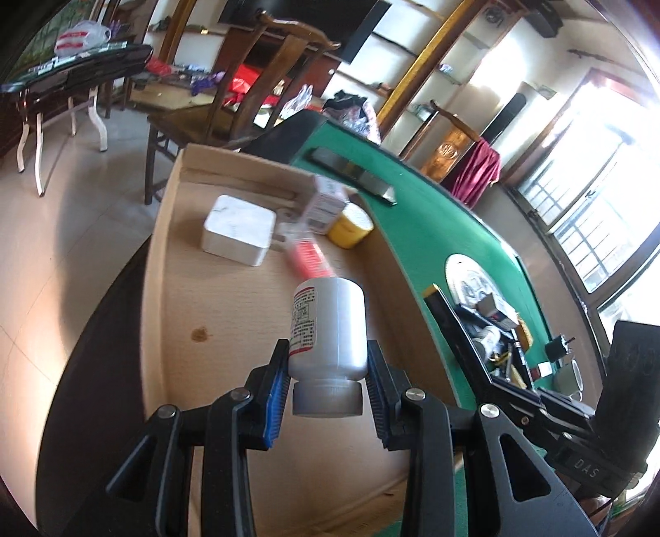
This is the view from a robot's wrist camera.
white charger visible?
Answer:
yes
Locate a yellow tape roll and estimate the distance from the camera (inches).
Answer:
x=351, y=225, 10 inches
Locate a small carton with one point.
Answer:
x=324, y=203
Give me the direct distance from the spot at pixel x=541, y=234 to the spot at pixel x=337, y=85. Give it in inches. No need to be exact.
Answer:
76 inches
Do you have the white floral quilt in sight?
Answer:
no
